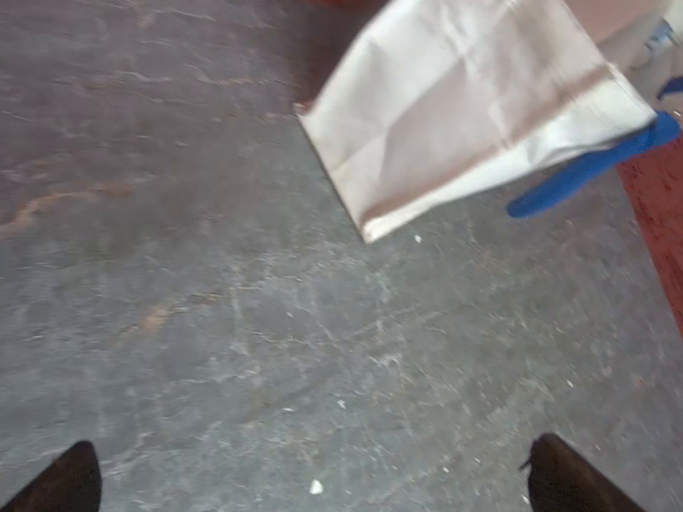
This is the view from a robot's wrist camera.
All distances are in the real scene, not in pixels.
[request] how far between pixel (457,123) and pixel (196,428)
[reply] 28.1 centimetres
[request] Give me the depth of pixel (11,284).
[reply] 27.6 centimetres
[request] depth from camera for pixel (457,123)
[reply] 33.0 centimetres
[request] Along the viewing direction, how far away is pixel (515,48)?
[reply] 28.1 centimetres
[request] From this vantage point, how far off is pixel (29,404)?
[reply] 26.6 centimetres
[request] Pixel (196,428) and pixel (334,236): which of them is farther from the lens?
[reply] pixel (334,236)
